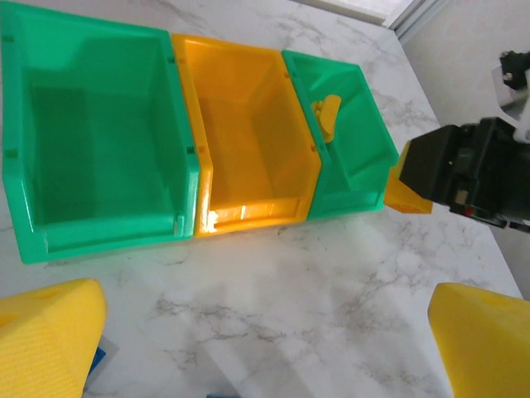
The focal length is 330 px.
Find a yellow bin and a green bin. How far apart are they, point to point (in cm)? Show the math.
Yellow bin: pixel (254, 145), depth ≈ 38.1 cm
Green bin: pixel (102, 163), depth ≈ 29.3 cm
Difference in the image plane ≈ 13.9 cm
Depth difference = 38.1 - 29.3 = 8.8 cm
Distance = sqrt(difference in the image plane^2 + depth difference^2) = sqrt(13.9^2 + 8.8^2) = 16.5 cm
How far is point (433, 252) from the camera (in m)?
0.46
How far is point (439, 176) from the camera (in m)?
0.24
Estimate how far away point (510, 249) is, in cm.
56.0
